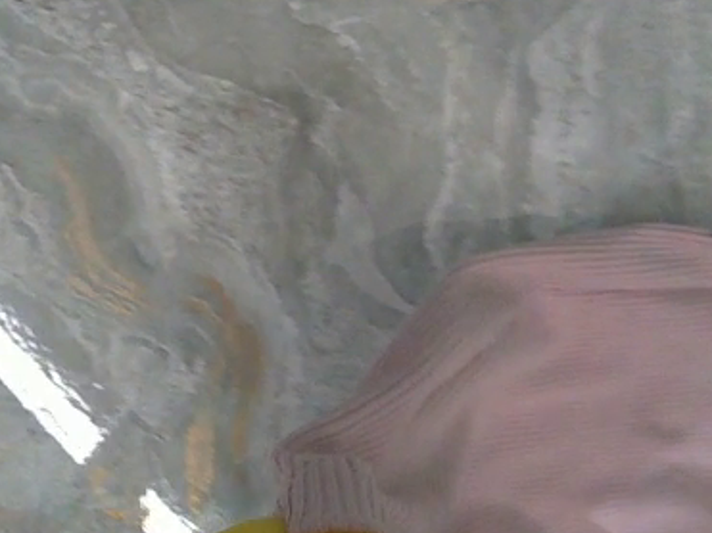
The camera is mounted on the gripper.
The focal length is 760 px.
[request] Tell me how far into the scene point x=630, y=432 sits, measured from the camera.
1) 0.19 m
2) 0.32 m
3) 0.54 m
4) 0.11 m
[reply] 1
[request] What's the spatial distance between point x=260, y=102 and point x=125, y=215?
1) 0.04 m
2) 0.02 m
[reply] 1
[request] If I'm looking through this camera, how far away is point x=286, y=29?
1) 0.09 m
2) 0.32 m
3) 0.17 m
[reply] 3
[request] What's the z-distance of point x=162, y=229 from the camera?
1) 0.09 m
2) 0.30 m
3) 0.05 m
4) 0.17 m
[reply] 4
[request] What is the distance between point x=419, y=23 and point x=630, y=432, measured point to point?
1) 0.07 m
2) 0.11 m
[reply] 2
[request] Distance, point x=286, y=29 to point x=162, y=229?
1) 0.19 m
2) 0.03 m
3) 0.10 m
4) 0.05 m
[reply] 4
